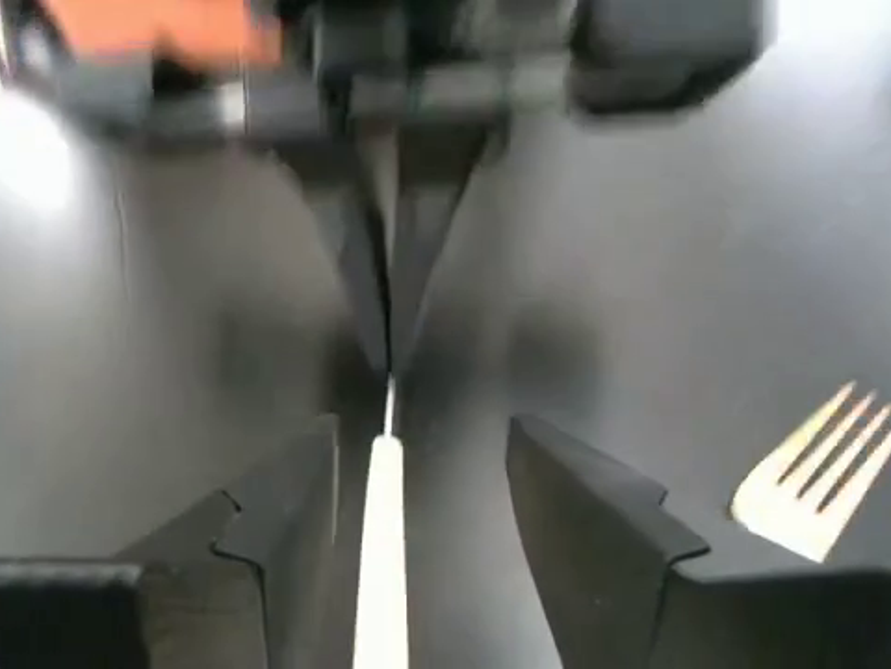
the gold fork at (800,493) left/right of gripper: right
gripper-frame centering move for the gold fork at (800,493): right by 113mm, then down by 47mm
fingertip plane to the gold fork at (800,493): 49mm
